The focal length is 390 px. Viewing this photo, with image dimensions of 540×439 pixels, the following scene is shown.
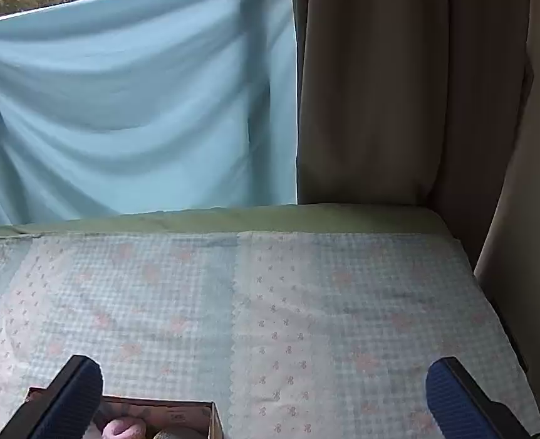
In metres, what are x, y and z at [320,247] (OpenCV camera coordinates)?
(0.116, 0.064, 0.884)

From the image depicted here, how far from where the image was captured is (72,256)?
0.905 metres

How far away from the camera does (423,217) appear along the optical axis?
983 mm

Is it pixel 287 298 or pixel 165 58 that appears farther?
pixel 165 58

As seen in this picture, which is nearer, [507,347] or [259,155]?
[507,347]

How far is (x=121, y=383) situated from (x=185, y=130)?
77.3cm

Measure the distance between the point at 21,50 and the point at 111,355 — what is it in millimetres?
974

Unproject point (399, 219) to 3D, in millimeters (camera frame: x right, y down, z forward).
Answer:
(340, -4, 974)

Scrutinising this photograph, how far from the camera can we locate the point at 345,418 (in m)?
0.553

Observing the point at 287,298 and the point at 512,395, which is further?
the point at 287,298

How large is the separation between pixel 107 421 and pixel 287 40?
3.288 feet

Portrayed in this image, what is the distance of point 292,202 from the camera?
127.4cm

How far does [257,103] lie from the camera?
43.50 inches

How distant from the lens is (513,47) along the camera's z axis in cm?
70.8

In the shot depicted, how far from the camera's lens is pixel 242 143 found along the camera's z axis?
1179mm

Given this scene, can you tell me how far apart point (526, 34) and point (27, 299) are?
4.445 ft

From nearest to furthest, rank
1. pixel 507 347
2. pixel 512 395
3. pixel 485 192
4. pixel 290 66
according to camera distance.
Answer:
pixel 512 395, pixel 507 347, pixel 485 192, pixel 290 66

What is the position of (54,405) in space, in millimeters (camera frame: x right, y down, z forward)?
(-57, 48, 81)

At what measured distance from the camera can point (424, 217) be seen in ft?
3.227

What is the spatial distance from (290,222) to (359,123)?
0.302 metres

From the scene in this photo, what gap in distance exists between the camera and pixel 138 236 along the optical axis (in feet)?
3.098

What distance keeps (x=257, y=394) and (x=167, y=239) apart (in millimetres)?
471

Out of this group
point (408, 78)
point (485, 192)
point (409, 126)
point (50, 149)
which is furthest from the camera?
point (50, 149)
